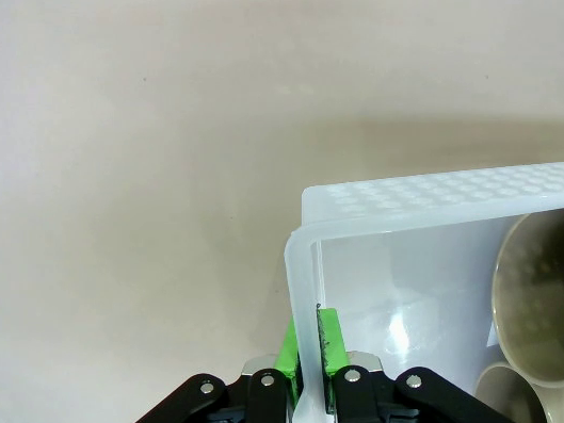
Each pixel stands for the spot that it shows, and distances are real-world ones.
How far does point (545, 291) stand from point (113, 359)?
11.92 inches

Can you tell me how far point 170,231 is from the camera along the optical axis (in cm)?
22.5

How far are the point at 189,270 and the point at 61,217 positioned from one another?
0.317ft

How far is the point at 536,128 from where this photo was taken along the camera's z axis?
0.181 metres

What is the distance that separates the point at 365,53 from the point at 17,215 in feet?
0.829

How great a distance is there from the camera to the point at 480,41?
6.69 inches

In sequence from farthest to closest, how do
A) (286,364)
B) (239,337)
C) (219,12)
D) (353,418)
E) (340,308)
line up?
(239,337) > (340,308) > (219,12) > (286,364) > (353,418)

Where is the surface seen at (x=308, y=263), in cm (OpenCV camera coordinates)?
(0.7, 1.5, 10.7)

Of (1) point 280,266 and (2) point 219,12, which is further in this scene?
(1) point 280,266

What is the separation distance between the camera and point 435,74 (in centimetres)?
17.9

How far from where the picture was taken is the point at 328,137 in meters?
0.197

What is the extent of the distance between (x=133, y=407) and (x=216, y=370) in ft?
0.335

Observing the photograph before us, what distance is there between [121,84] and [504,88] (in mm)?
210

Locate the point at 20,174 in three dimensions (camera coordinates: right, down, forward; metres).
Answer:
(-0.179, -0.026, 0.222)

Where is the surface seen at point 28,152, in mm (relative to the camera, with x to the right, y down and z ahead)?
(-168, -39, 216)

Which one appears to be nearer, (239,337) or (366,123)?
(366,123)

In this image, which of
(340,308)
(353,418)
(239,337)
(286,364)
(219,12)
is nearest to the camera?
(353,418)

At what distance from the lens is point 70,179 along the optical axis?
22.0 centimetres

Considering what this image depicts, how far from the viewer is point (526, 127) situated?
182 mm

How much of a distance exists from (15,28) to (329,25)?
198 millimetres

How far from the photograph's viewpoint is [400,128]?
0.627 ft

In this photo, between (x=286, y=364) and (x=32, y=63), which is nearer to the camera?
(x=286, y=364)

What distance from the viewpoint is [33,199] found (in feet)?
0.750
